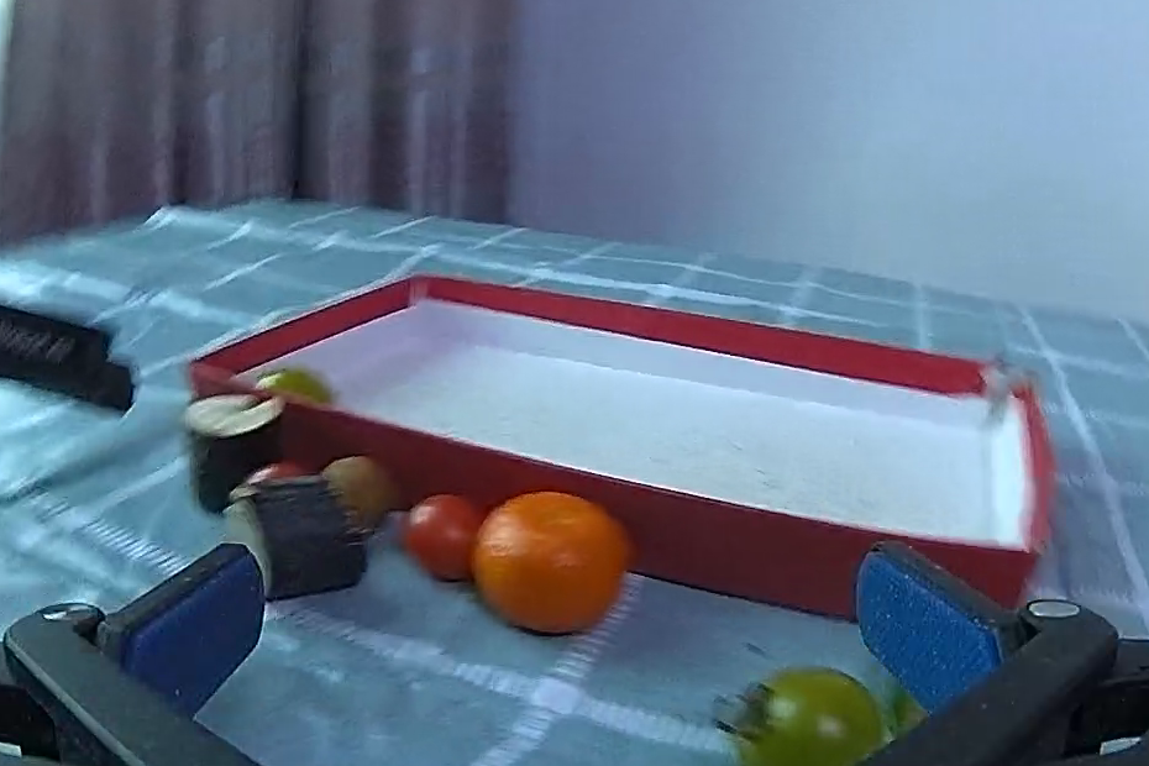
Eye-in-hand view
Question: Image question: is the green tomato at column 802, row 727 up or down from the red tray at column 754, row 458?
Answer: down

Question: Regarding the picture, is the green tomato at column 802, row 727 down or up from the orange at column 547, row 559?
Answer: down

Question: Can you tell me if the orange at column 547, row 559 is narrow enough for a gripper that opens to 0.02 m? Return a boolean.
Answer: false

